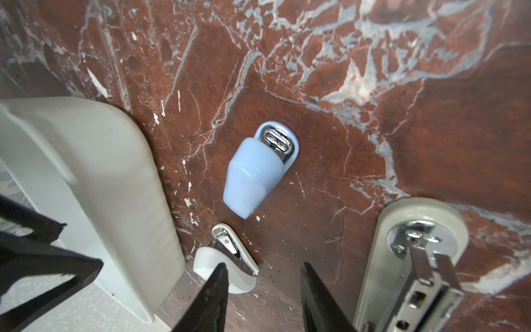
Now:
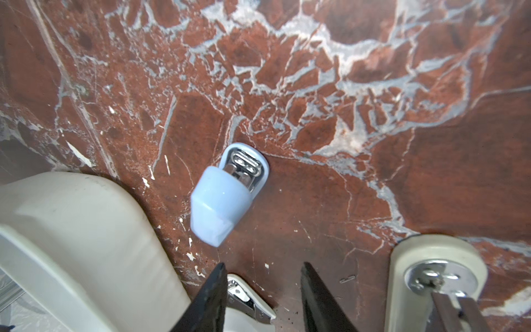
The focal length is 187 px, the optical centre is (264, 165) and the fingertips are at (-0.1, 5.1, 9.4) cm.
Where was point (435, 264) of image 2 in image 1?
[419, 224]
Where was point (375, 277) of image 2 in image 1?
[359, 239]
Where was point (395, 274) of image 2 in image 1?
[379, 235]
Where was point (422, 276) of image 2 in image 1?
[405, 237]
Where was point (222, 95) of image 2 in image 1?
[242, 27]
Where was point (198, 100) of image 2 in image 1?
[218, 31]
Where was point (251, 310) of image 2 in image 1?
[237, 260]
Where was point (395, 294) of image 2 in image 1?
[376, 257]
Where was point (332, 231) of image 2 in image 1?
[326, 186]
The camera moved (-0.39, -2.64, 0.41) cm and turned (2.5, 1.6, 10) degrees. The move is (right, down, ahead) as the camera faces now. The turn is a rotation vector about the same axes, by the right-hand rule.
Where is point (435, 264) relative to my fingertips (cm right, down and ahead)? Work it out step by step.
Match in image 1: (419, 224)
Lens distortion: small
Without the rotation = (419, 224) rotated by (-2.5, -1.6, -10) degrees = (421, 204)
Disparity in y = 204 − 264 = -60 px
Pixels from centre = 204 − 165 = 39 px
Depth = (focal length × move down − pixels from centre × move ahead) / disparity = (187 × (-2.64) − 39 × 0.41) / (-60) = (-493.68 − 15.99) / (-60) = -509.67 / (-60) = 8.5 cm
Right of the camera ≈ 7.8 cm
Down from the camera ≈ 4.2 cm
Offset = (right, down, depth) − fingertips = (7.8, 4.2, 8.5) − (-0.1, 5.1, 9.4) = (7.9, -0.9, -0.9) cm
Between the fingers? no
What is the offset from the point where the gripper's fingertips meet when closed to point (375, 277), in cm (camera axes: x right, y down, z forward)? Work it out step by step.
Match in image 1: (359, 239)
Lens distortion: small
Without the rotation = (359, 239) rotated by (-2.5, -1.6, -10) degrees = (366, 230)
Disparity in y = 230 − 277 = -47 px
Pixels from centre = 230 − 165 = 65 px
Depth = (focal length × move down − pixels from centre × move ahead) / disparity = (187 × (-2.64) − 65 × 0.41) / (-47) = (-493.68 − 26.65) / (-47) = -520.33 / (-47) = 11.1 cm
Right of the camera ≈ 6.6 cm
Down from the camera ≈ 6.2 cm
Offset = (right, down, depth) − fingertips = (6.6, 6.2, 11.1) − (-0.1, 5.1, 9.4) = (6.7, 1.1, 1.7) cm
Between the fingers? no
